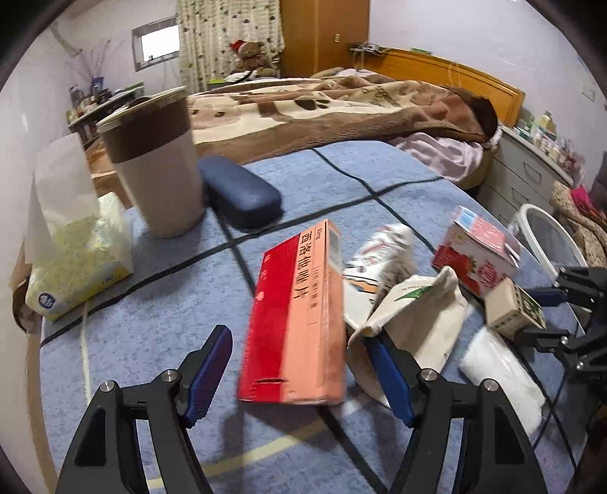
Q1. Where along the depth axis is the spot at pixel (444, 96), counting from the camera (cm)?
A1. 66.3

Q2. Measure how far the spot at pixel (444, 96) and the spot at pixel (451, 383) are from each other. (Unit: cm)
A2. 113.5

Q3. The spot at pixel (451, 383) or the spot at pixel (217, 294), farther from camera?
A3. spot at pixel (217, 294)

